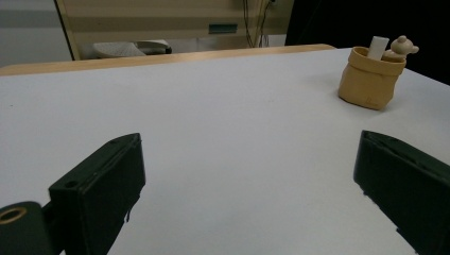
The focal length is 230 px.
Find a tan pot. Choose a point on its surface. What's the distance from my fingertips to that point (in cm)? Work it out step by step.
Where the fingertips would meet: pixel (244, 142), depth ≈ 11.4 cm
Tan pot: pixel (370, 75), depth ≈ 34.0 cm
Ahead = object depth − fingertip depth = 34.0 − 11.4 = 22.6 cm
Right of the fingertips ≈ 20.7 cm
Down from the fingertips ≈ -8.4 cm
Distance = √(ahead² + right² + down²) = √(22.6² + 20.7² + (-8.4)²) = 31.8 cm
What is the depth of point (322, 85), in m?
0.422
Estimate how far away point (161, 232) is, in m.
0.176
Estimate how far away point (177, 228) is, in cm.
17.9
